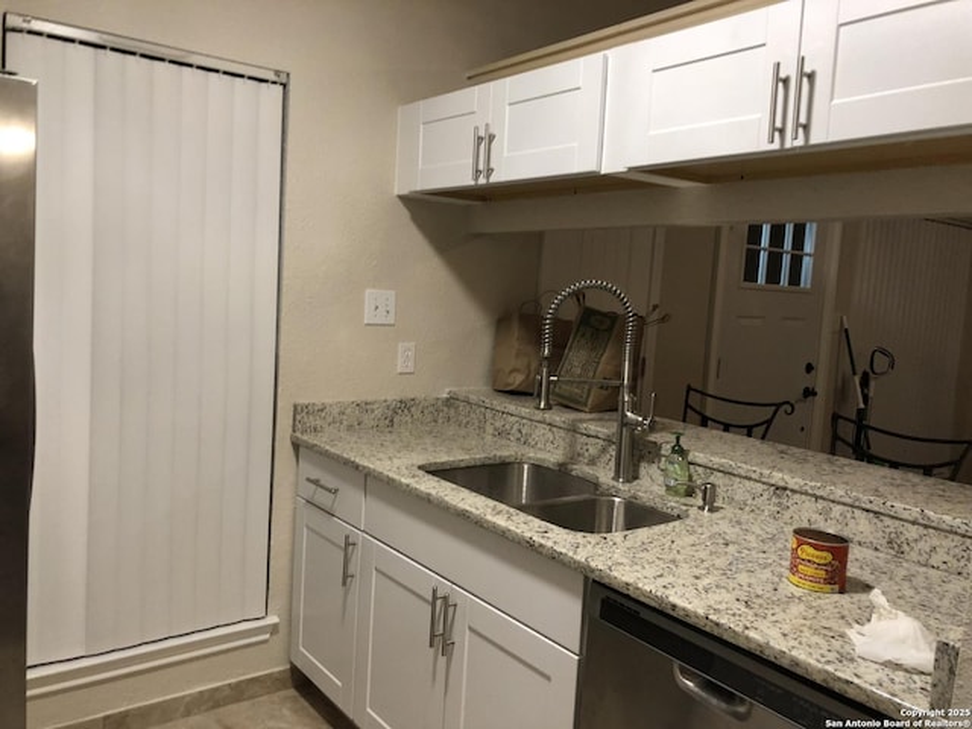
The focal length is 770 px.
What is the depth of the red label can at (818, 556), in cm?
133.1
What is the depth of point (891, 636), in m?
1.072
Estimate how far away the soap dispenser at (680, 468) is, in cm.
191.9
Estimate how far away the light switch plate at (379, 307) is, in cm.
261.3
